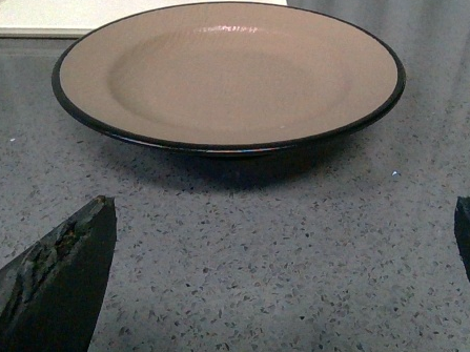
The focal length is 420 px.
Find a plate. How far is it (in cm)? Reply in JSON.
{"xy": [215, 78], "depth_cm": 32.0}
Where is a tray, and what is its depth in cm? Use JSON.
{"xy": [63, 2], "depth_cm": 55.3}
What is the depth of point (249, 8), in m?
0.366
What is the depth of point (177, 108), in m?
0.286
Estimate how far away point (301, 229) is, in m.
0.215
